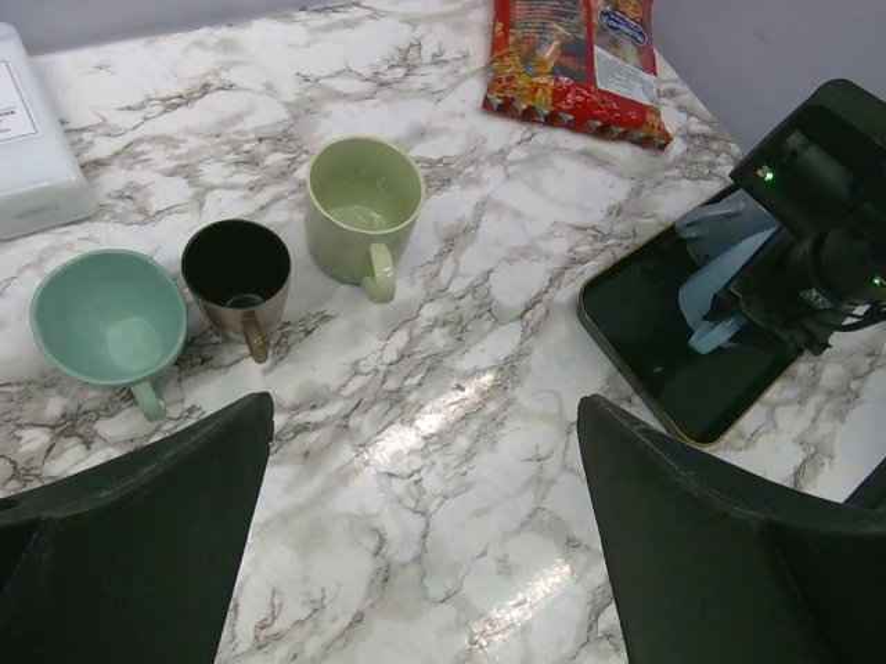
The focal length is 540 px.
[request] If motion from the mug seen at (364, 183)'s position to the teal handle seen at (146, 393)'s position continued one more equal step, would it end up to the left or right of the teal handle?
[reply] left
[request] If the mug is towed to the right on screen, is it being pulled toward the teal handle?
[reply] no
